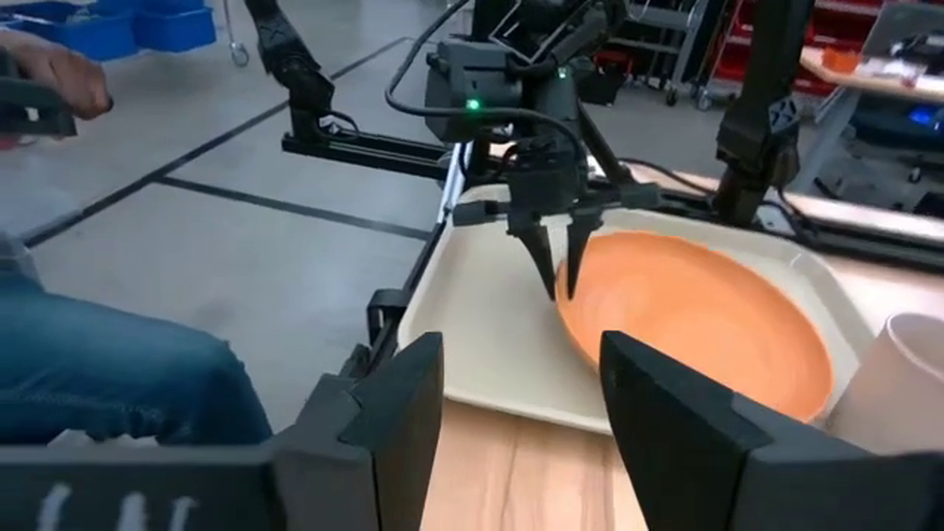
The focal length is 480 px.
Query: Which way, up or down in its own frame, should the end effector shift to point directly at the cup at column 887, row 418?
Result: down
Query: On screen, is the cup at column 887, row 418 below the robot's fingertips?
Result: yes
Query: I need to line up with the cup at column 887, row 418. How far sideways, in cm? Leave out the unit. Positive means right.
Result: +28
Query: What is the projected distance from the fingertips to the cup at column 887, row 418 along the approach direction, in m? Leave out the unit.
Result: 0.18
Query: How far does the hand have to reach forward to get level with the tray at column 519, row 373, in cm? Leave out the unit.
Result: 24
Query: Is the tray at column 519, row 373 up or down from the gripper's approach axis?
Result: down
